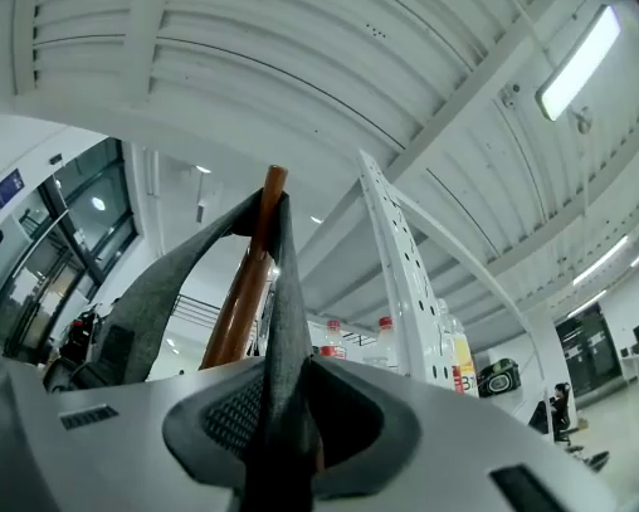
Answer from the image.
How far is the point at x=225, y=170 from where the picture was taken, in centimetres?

approx. 102.7 cm

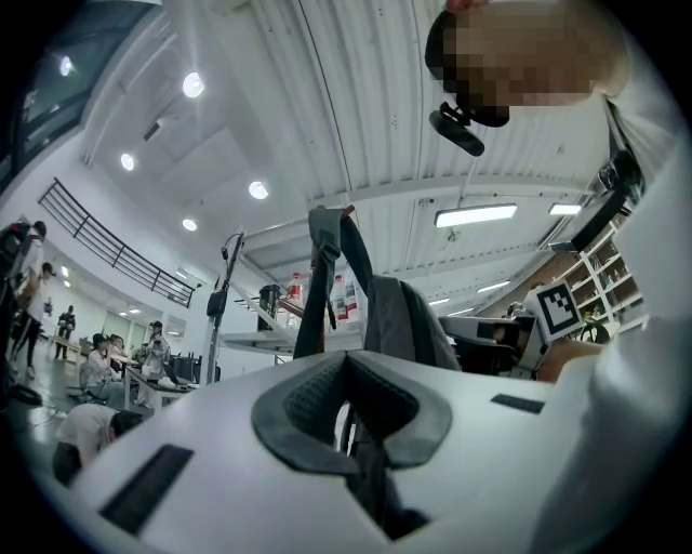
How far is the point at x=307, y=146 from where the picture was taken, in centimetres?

approx. 112.8 cm

